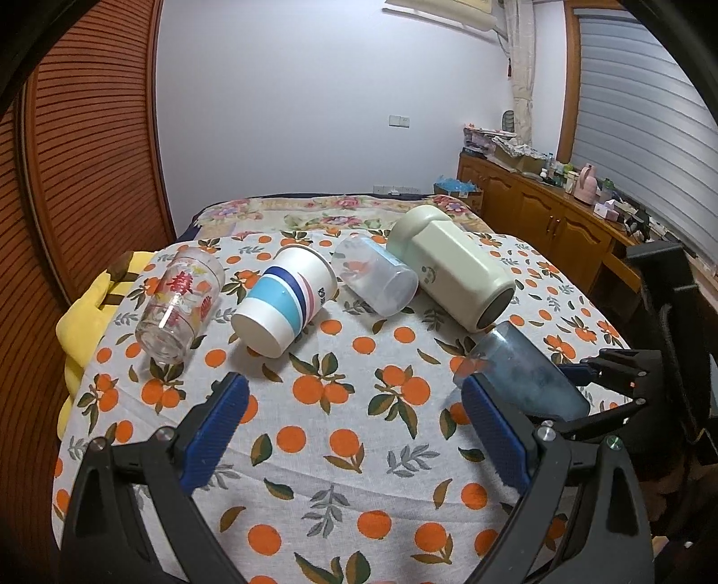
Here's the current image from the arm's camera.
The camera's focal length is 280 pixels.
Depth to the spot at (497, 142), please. 151.6 centimeters.
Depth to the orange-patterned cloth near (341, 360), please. 23.2 centimeters.
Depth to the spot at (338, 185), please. 209.9 centimeters.
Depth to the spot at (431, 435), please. 17.9 centimeters.
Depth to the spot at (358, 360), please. 23.2 centimeters.
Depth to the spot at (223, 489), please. 13.1 centimeters.
